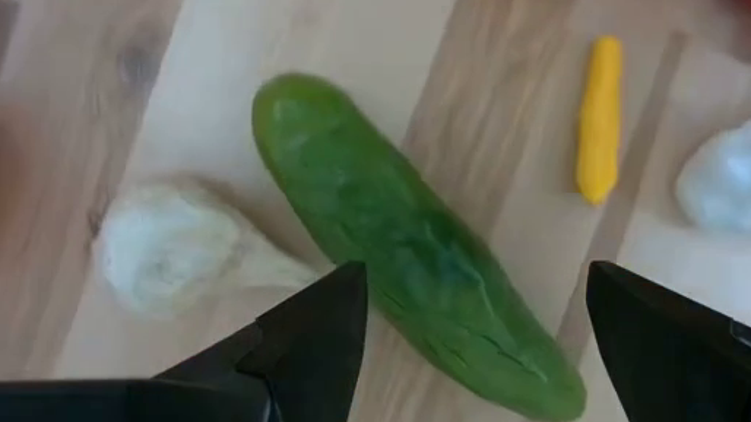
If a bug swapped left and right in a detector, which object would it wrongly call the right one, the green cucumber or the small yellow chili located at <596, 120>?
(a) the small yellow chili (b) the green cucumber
(b)

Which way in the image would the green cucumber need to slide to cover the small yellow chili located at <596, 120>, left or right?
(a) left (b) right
(b)

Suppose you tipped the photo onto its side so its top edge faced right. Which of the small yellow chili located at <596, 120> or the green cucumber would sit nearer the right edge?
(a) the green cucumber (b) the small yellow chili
(b)

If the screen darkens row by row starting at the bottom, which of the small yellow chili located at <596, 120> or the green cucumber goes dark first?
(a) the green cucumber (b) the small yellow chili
(a)

